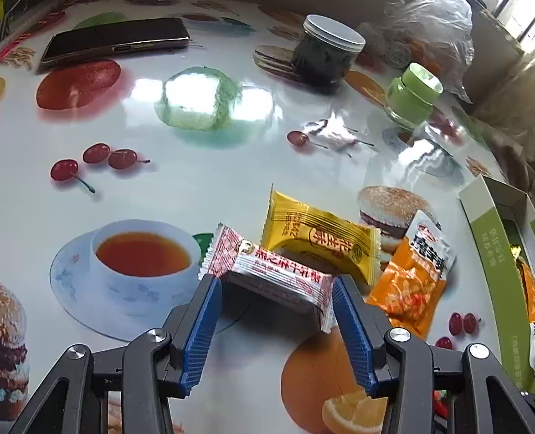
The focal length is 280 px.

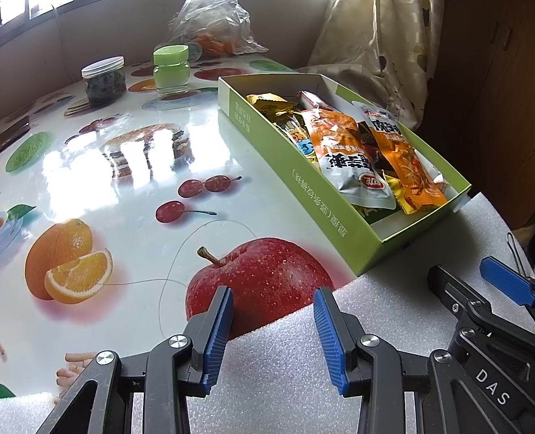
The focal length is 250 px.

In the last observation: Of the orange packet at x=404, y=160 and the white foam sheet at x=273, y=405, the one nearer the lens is the white foam sheet.
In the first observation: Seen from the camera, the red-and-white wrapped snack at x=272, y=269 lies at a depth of 5.3 inches.
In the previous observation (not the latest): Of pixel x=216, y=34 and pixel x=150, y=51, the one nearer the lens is pixel x=150, y=51.
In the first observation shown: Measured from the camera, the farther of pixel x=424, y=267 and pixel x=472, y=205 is pixel x=472, y=205.
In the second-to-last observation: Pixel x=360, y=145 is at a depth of 9.3 inches.
